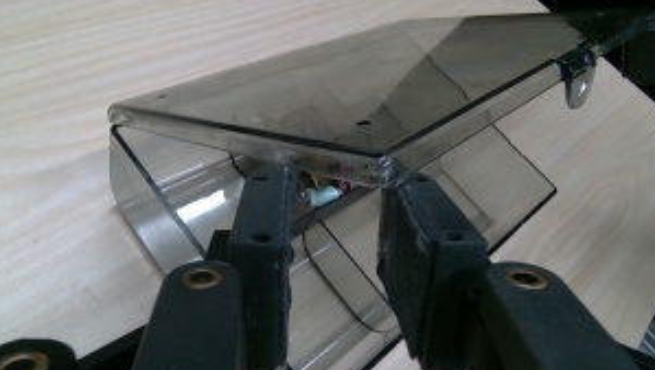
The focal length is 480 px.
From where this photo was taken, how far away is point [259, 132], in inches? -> About 4.3in.
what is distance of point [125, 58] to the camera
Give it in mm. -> Depth: 251mm.
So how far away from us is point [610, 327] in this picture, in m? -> 0.277m.
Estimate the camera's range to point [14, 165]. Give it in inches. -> I'd estimate 7.6in.
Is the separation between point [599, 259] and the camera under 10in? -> no
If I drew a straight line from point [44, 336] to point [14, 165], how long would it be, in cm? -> Roughly 7.6cm in a straight line.
